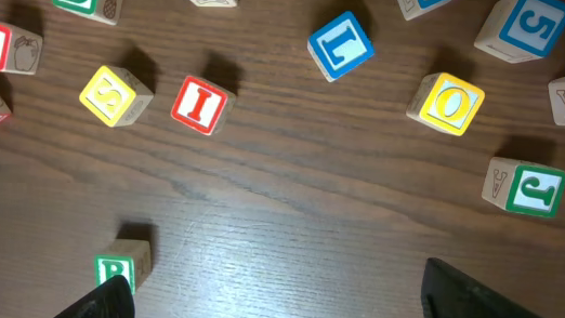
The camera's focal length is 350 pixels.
| camera-to-surface at column 426, row 232 distance | 10.3 in |
| depth to the surface at column 327, row 37 | 8.4 in |
| the surface at column 480, row 43 camera distance | 9.1 in |
| the surface at column 556, row 166 camera depth | 9.8 in |
| range to the surface at column 147, row 109 | 10.1 in |
